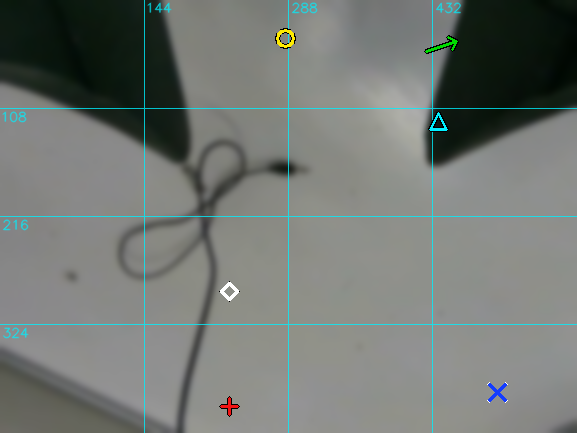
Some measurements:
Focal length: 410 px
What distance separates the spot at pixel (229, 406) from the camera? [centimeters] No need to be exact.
50 centimeters.
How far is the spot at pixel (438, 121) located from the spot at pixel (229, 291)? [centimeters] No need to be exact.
31 centimeters.
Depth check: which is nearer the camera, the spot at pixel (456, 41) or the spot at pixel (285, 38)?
The spot at pixel (456, 41).
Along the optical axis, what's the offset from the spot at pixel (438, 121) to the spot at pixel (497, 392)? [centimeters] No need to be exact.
35 centimeters.
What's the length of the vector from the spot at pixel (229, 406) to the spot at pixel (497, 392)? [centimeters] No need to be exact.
32 centimeters.
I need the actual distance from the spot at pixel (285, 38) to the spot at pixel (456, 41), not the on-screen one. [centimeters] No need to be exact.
18 centimeters.
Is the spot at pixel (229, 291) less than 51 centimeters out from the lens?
Yes.
